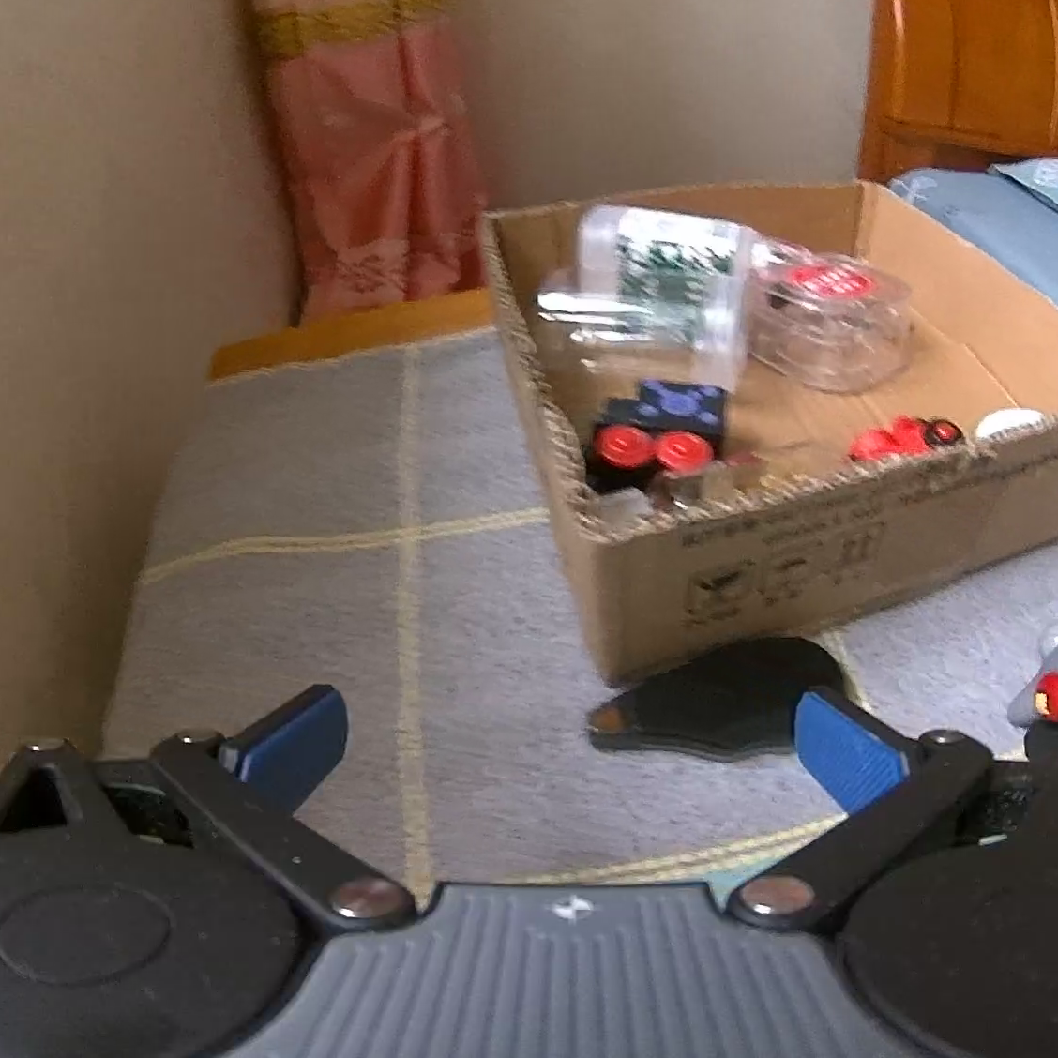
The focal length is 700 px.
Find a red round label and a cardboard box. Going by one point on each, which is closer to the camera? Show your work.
Red round label: at (618, 445), depth ≈ 25.4 cm
Cardboard box: at (848, 542), depth ≈ 21.0 cm
Compare the depths: 21.0 < 25.4
Answer: cardboard box
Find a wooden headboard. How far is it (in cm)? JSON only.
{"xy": [1030, 25], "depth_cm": 76.0}
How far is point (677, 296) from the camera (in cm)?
32.1
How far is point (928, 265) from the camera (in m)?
0.350
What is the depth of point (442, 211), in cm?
78.9
